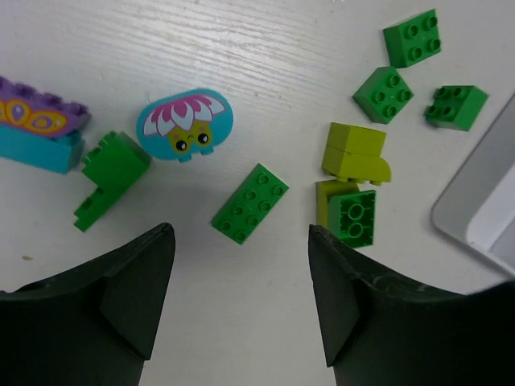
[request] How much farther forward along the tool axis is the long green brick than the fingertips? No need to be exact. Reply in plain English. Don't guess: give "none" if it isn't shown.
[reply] Only counting the approach direction, the long green brick is forward of the fingertip plane by 8 centimetres.
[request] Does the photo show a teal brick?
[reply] Yes
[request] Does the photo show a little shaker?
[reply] No
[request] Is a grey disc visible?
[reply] No
